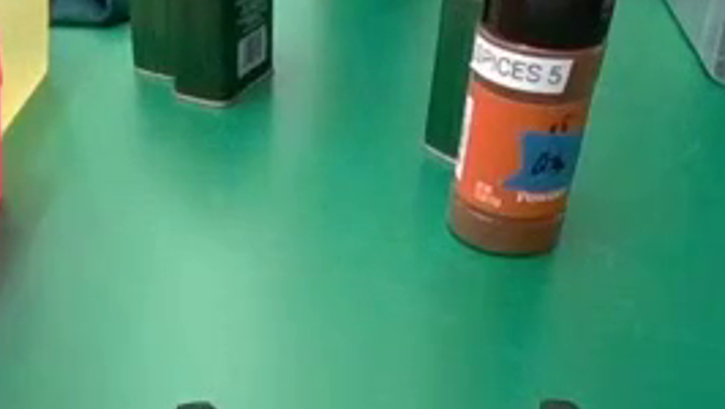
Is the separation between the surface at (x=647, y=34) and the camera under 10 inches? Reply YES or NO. NO.
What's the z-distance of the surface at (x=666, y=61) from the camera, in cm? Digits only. 51.3
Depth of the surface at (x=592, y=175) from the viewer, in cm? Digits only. 39.7
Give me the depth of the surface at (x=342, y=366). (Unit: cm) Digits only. 27.9
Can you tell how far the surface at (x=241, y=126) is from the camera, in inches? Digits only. 16.0
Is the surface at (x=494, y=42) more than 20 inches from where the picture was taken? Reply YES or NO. NO.
